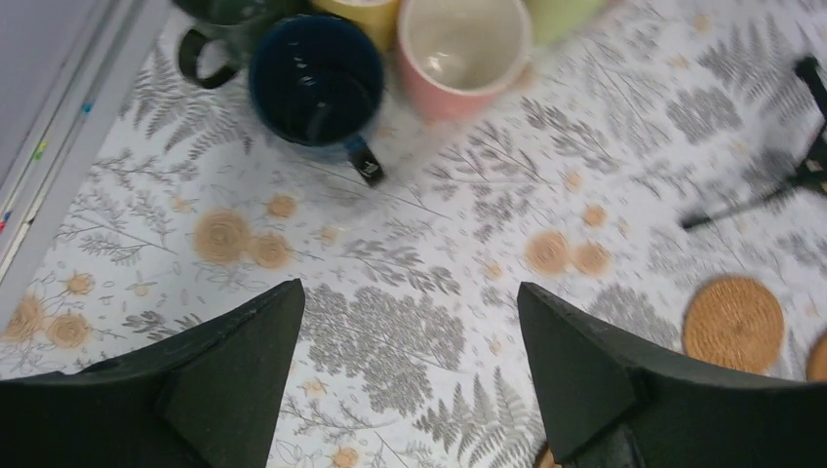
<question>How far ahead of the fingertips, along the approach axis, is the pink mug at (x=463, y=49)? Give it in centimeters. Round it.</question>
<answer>26 cm.</answer>
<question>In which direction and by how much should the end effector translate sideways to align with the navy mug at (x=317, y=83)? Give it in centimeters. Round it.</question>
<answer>Left by 8 cm.</answer>
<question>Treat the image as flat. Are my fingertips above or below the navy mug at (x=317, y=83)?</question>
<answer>Below.</answer>
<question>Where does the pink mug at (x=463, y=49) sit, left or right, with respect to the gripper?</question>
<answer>Right.</answer>
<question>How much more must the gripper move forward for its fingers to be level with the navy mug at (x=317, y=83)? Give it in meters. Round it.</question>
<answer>0.24 m.</answer>
